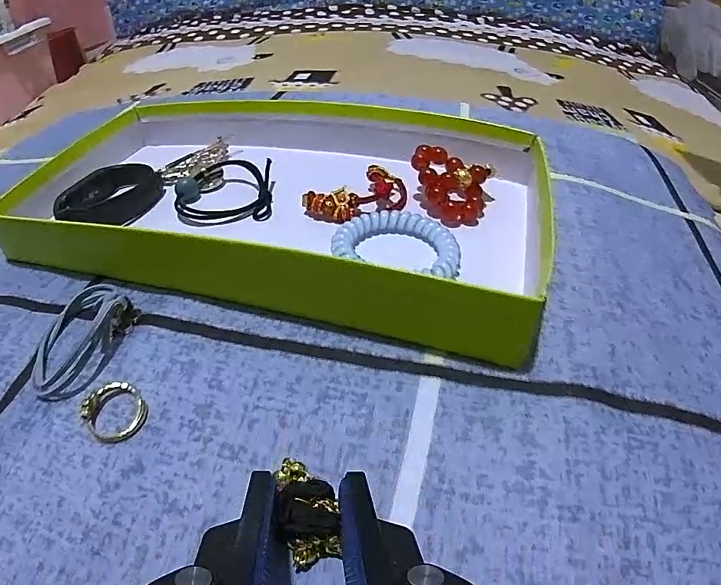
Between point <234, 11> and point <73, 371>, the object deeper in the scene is point <234, 11>.
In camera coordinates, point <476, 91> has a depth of 64 cm.
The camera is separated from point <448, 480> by 13 cm.
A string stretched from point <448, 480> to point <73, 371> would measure 14 cm.
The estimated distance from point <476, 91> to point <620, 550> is 66 cm.
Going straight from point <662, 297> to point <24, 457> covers 27 cm.
